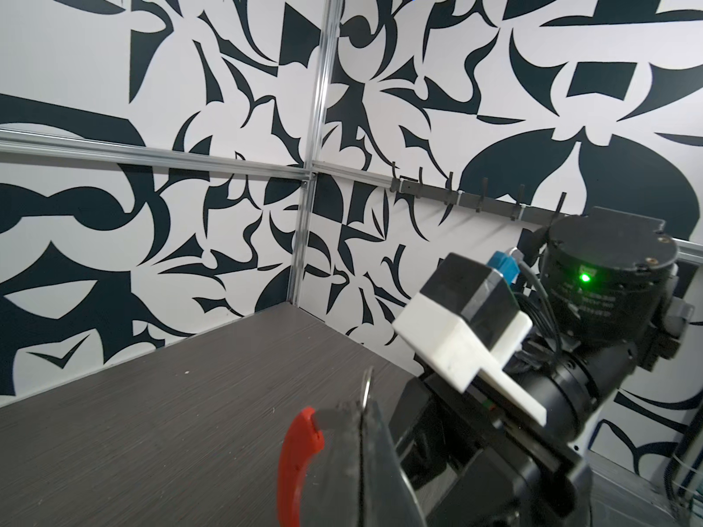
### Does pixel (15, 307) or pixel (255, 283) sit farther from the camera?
I'd go with pixel (255, 283).

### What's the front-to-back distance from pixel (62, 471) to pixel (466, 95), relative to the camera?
Close to 23.7 cm.

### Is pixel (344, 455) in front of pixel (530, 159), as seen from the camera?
Yep

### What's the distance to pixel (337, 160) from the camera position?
90.6 cm or so.

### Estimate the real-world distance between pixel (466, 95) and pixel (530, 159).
I get 20.6 cm.

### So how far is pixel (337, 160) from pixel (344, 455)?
90.4 cm or so.

